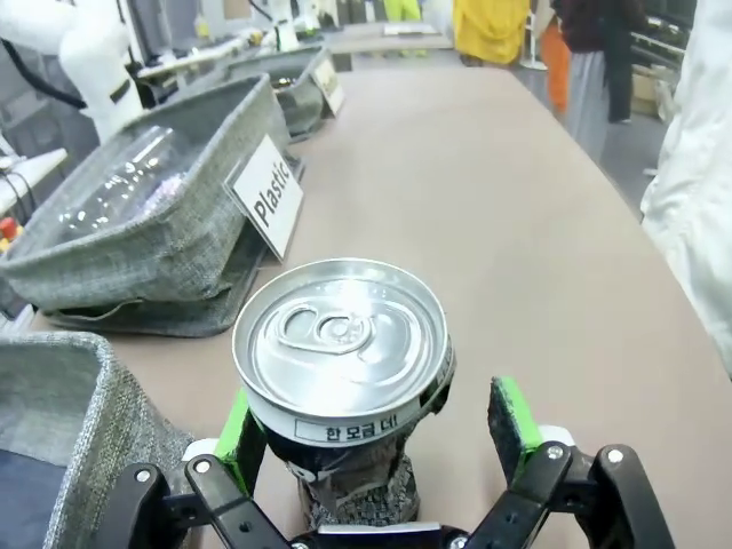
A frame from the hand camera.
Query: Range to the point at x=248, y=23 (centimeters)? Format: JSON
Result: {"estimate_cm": 236.5}
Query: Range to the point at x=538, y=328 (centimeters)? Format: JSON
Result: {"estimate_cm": 26.1}
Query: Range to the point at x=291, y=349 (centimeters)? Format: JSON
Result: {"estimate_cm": 10.3}
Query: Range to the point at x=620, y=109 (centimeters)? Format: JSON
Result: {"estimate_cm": 152.6}
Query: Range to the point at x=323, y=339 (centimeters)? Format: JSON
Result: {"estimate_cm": 10.4}
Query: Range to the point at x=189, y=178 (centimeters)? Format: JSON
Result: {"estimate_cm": 24.7}
